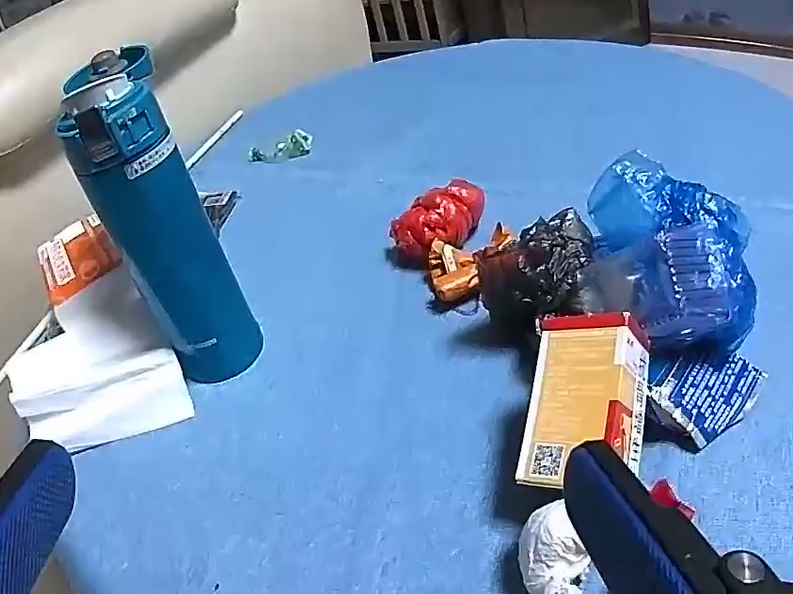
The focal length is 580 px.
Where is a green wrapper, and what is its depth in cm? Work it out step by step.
Position in the image: (282, 147)
Opposite edges: (254, 162), (312, 137)
Apparent span = √((312 - 254)² + (162 - 137)²) = 63 px
Physical span ≈ 7.9 cm
Distance = focal length · physical span / apparent span = 580 · 7.9 / 63 = 72.7 cm
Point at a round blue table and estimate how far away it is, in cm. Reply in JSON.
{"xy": [364, 526], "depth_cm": 30.2}
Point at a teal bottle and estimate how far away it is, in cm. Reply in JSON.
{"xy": [155, 218], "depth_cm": 35.6}
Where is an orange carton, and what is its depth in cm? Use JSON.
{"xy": [76, 264], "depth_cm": 47.5}
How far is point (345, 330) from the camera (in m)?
0.432
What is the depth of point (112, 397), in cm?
41.0
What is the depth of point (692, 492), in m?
0.251
